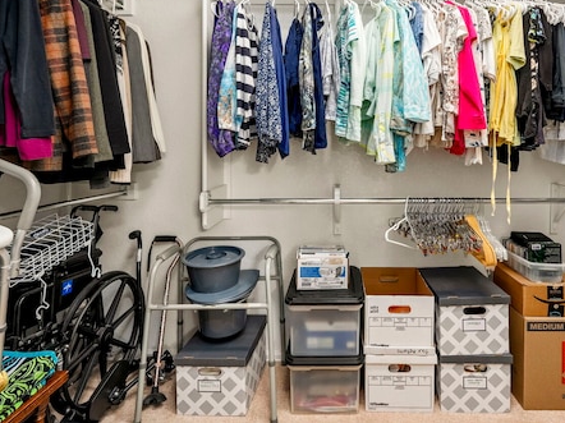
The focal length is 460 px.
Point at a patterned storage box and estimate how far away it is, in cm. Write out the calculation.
Position in the image: (221, 372)
Endpoints: (177, 412), (265, 327)
Size in the image = √((265 - 177)² + (412 - 327)²) = 122 px
Real size ≈ 51.5 cm
Depth = focal length × real size / size in the image = 460 × 51.5 / 122 = 194.2 cm
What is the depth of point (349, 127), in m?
1.976
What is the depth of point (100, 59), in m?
1.739
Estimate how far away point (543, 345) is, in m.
1.989
